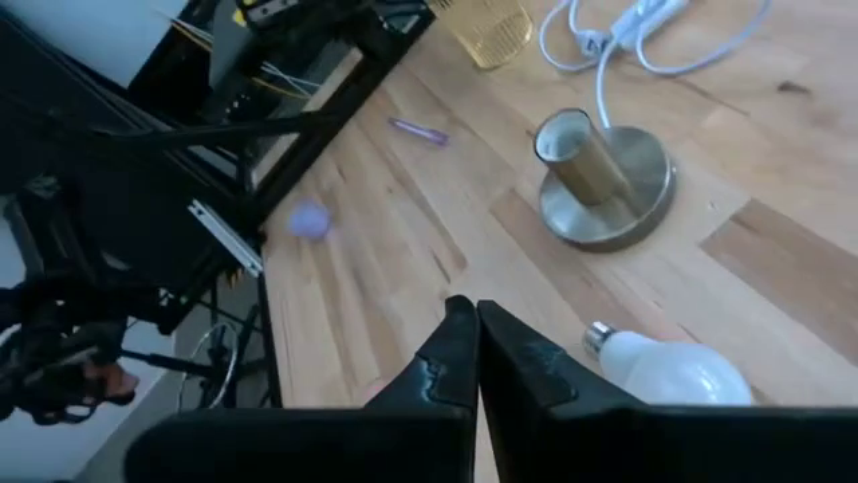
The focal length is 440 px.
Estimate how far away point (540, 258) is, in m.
0.349
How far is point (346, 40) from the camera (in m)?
0.637
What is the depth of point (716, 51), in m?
0.323
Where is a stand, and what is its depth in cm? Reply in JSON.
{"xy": [603, 167], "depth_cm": 28.4}
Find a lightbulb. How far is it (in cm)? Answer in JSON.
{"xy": [664, 365], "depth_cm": 22.4}
